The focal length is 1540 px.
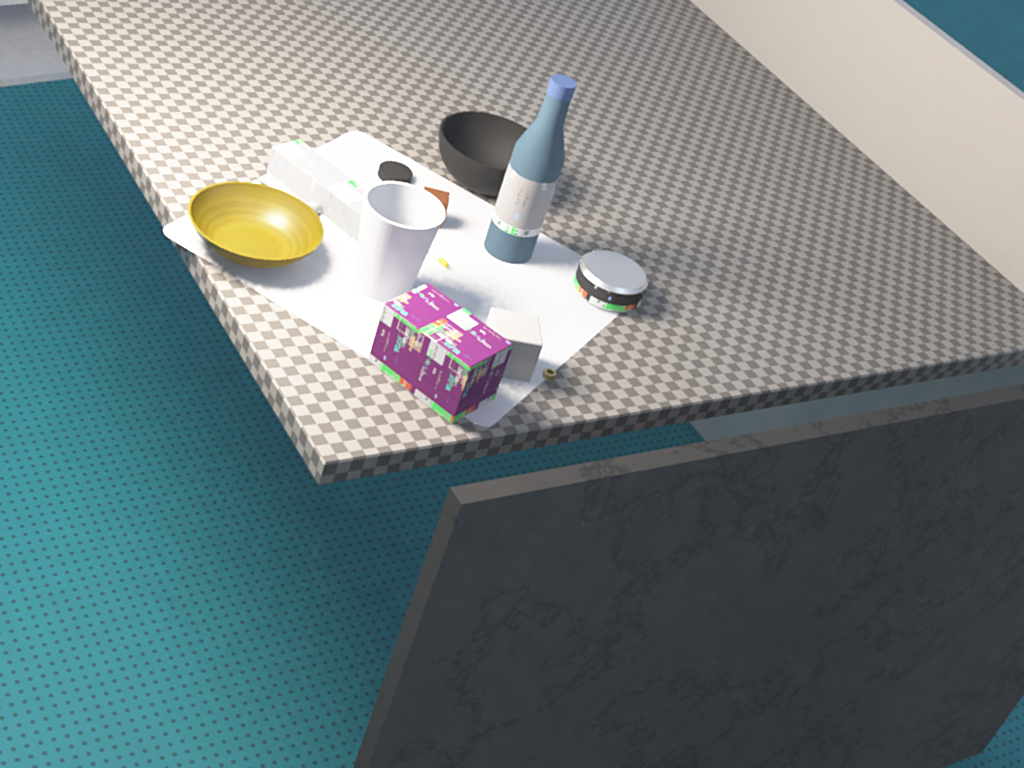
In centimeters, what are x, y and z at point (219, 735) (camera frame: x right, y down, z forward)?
(-37.3, 44.8, 195.9)

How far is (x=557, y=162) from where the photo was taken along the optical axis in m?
1.751

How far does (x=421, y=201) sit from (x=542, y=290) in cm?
19.7

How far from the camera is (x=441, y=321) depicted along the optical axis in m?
1.560

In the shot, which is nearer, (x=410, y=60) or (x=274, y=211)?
(x=274, y=211)

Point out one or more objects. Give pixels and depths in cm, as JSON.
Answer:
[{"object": "bowl", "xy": [479, 145], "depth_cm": 198.5}]

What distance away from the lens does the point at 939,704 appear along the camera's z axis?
209.4cm

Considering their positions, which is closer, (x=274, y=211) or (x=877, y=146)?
(x=274, y=211)

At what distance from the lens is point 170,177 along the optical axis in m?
1.766

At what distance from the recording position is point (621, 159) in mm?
2114

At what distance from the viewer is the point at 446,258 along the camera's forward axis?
1.795 m

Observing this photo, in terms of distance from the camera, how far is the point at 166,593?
6.950 ft

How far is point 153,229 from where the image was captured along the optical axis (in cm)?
277.8

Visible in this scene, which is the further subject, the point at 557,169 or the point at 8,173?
the point at 8,173

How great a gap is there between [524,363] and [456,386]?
121 mm

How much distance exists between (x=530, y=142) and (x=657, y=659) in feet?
1.948

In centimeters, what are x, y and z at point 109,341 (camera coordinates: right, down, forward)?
(-65.6, -6.9, 250.1)

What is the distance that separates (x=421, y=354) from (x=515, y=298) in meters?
0.250
